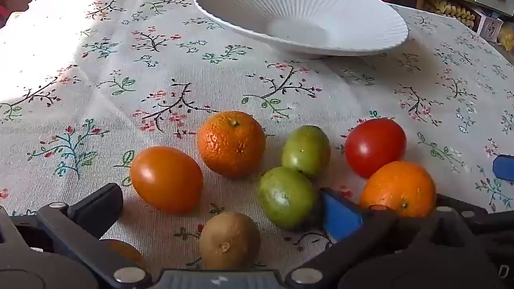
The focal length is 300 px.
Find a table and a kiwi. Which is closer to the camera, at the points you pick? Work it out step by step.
Table: at (67, 69), depth ≈ 23.6 cm
Kiwi: at (229, 240), depth ≈ 11.0 cm
Depths: 11.0 < 23.6
Closer: kiwi
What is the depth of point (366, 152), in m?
0.14
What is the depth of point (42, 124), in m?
0.18
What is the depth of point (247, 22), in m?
0.28
